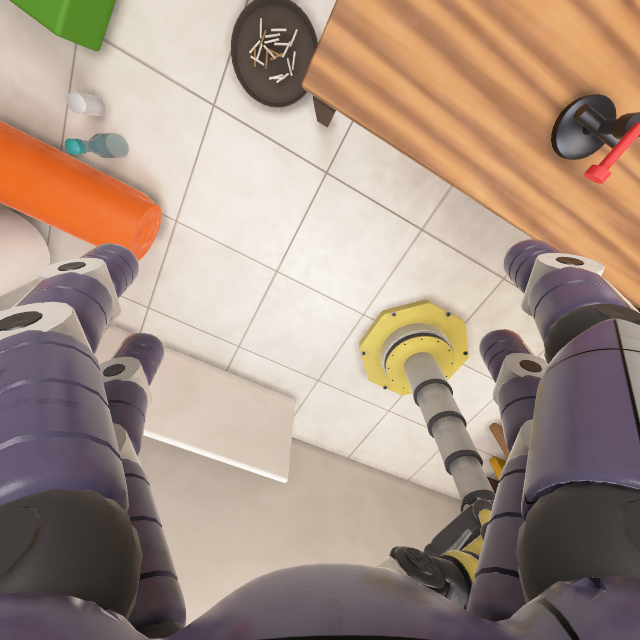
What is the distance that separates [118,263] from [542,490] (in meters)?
0.191

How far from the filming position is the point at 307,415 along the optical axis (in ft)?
6.715

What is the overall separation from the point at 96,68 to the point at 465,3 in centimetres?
133.4

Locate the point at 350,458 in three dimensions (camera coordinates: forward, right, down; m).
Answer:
(2.239, 0.210, 0.953)

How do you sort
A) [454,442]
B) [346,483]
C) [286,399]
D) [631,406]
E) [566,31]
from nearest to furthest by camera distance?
[631,406] < [566,31] < [454,442] < [286,399] < [346,483]

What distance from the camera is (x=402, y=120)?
602 millimetres

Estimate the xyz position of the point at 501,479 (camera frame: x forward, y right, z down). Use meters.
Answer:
(0.131, 0.073, 0.064)

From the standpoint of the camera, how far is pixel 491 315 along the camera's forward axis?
170.2 centimetres

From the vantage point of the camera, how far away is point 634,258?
72.8 cm

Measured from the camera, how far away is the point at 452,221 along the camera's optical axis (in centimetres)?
147.1

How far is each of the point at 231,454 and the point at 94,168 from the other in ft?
4.359

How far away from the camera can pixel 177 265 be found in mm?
1575

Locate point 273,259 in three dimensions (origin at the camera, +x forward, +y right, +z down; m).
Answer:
(1.559, -0.223, -0.290)

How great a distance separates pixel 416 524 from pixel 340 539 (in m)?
0.620

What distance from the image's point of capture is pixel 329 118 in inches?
32.20

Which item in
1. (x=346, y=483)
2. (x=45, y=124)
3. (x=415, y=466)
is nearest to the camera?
(x=45, y=124)

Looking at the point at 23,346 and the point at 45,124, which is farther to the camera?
the point at 45,124

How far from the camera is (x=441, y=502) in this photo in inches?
92.43

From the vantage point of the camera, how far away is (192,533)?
4.674ft

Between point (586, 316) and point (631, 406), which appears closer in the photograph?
point (631, 406)

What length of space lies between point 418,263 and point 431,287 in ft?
0.492

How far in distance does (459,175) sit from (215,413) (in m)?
1.444
